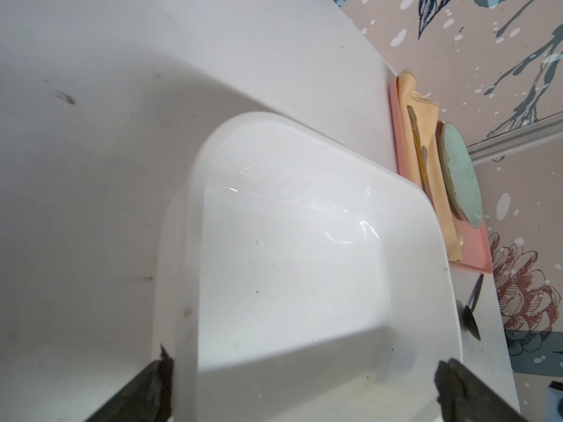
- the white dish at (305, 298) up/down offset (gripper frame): Down: 0.06 m.
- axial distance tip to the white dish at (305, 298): 0.09 m.
